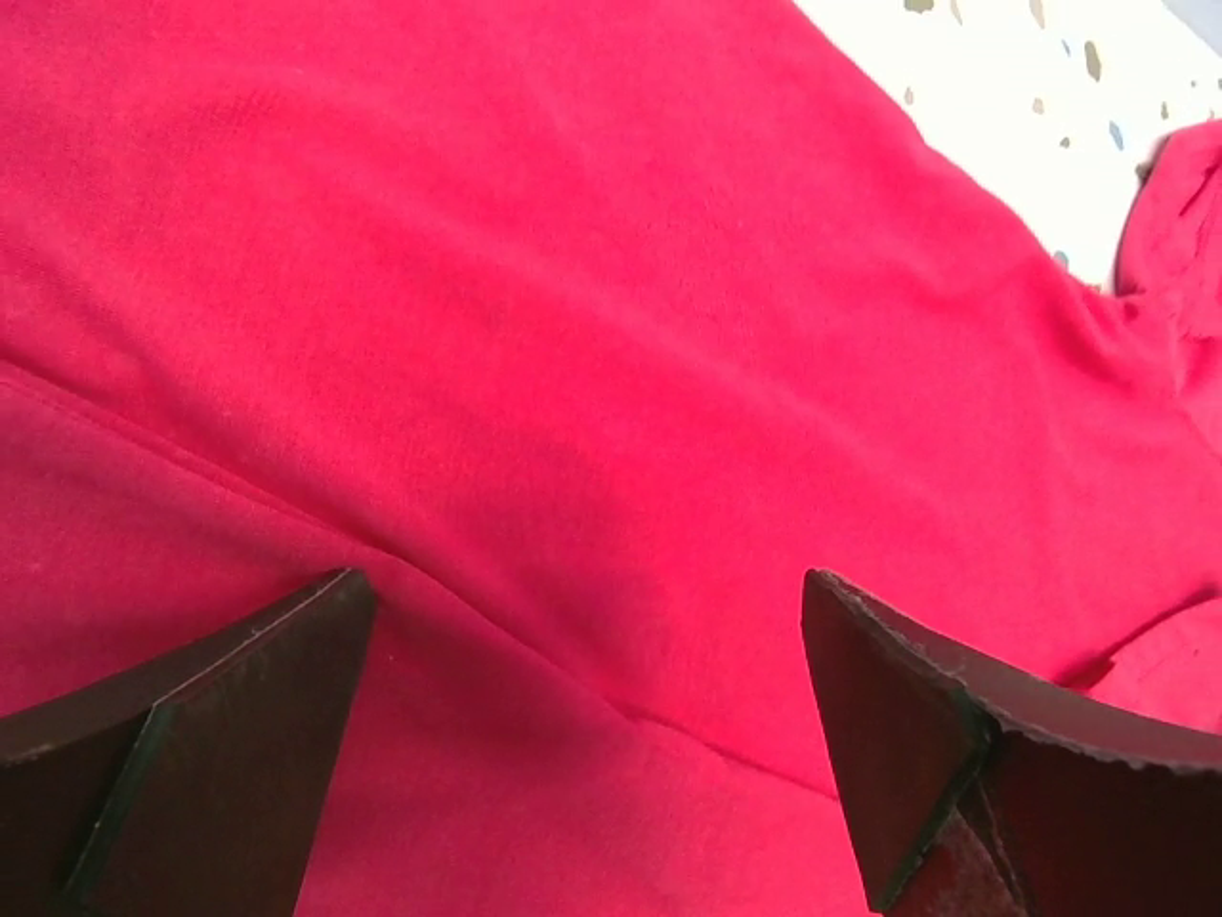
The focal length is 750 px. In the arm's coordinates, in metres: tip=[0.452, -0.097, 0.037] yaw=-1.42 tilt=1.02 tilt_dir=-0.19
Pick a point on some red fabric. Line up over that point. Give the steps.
Red fabric: at (587, 319)
Going straight down, the gripper lands at: (530, 580)
Gap right in the image ≈ 0.013 m
Gap up in the image ≈ 0.063 m
Image right, in the arm's axes = (cos(yaw), sin(yaw)) = (cos(-1.42), sin(-1.42)) = (0.150, -0.989)
Image up, in the arm's axes = (-sin(yaw), cos(yaw)) = (0.989, 0.150)
Move = gap right * image right + gap up * image up = 0.013 * (0.150, -0.989) + 0.063 * (0.989, 0.150) = (0.064, -0.003) m
Goal = tip + move = (0.452, -0.097) + (0.064, -0.003) = (0.516, -0.100) m
Length of the move = sqrt(0.064^2 + (-0.003)^2) = 0.064 m
Lined up before the move (within 0.02 m)? 0.064 >= 0.02, so no
